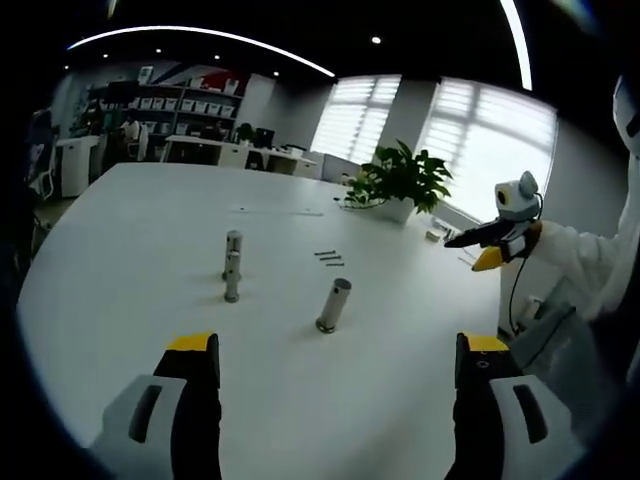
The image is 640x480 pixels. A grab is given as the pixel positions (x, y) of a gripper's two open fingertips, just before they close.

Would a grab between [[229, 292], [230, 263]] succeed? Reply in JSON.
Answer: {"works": true}

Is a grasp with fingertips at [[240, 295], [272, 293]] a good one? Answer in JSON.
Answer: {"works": false, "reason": "misses"}

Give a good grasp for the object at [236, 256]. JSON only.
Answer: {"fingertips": [[216, 277], [247, 277]]}

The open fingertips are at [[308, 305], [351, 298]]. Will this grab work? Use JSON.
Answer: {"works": true}

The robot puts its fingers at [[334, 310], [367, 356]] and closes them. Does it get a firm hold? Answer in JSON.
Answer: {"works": false, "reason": "finger_hits_object"}

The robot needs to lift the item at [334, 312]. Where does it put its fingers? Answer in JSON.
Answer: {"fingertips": [[317, 308], [349, 304]]}

